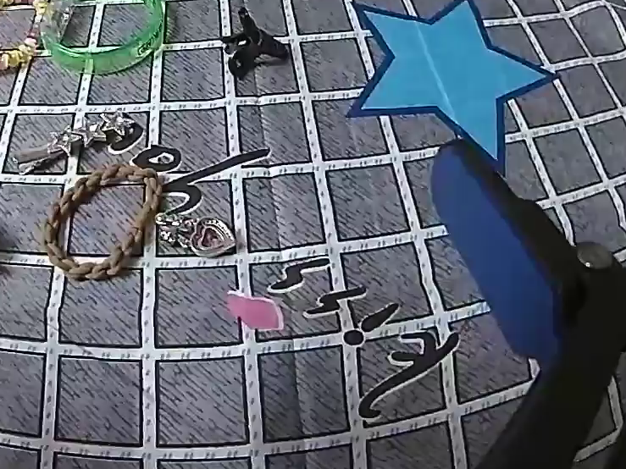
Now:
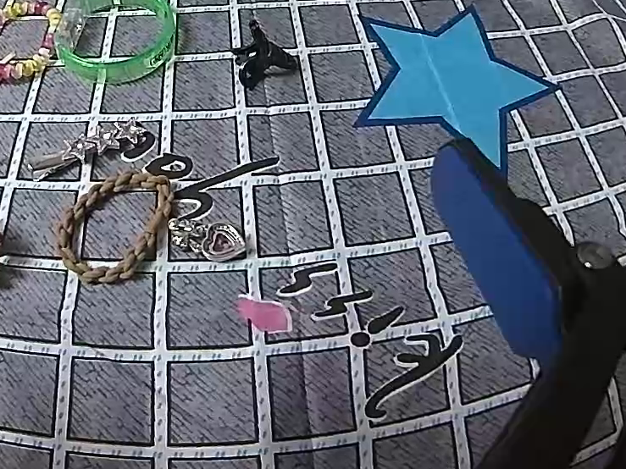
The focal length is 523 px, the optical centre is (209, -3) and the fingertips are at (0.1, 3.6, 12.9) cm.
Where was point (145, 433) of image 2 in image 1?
[133, 433]
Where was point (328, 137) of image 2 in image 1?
[320, 128]
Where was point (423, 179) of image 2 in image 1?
[419, 170]
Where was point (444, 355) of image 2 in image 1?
[440, 353]
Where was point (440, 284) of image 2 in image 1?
[436, 279]
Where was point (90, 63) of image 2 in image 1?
[77, 52]
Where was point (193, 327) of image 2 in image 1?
[182, 325]
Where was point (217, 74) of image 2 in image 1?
[206, 63]
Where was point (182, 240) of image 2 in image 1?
[170, 235]
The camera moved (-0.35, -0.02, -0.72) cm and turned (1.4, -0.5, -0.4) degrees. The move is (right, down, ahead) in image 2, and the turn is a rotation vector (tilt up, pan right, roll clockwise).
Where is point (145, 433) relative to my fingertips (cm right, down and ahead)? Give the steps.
Match in image 1: (133, 433)
Lens distortion: noticeable, but triangulation still works here
Corrected for the turn = (133, 433) rotated by (-1.4, 0.5, 0.4) degrees = (133, 454)
Disparity in y = 454 − 433 = 21 px
Pixels from centre = 454 − (-3) = 457 px
Depth = (focal length × move down − pixels from centre × move ahead) ÷ disparity = (523 × (-0.02) − 457 × (-0.72)) ÷ 21 = (-10.46 − (-329.04)) ÷ 21 = 318.58 ÷ 21 = 15.2 cm
Right of the camera ≈ -2.5 cm
Down from the camera ≈ 17.3 cm
From the fingertips = (right, down, depth) − fingertips = (-2.5, 17.3, 15.2) − (0.1, 3.6, 12.9) = (-2.6, 13.7, 2.3) cm
Would closing now pinch that exact spot? no
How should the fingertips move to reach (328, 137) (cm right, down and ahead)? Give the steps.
Match in image 1: (320, 128)
Lens distortion: small
Corrected for the turn = (320, 128) rotated by (-1.4, 0.5, 0.4) degrees = (325, 143)
Disparity in y = 143 − 137 = 6 px, too small to triangulate
Depth by eye ≈ 25.5 cm
Right of the camera ≈ 6.1 cm
Down from the camera ≈ 7.1 cm
From the fingertips = (right, down, depth) − fingertips = (6.1, 7.1, 25.5) − (0.1, 3.6, 12.9) = (6.0, 3.5, 12.6) cm
Would closing now pinch that exact spot? no
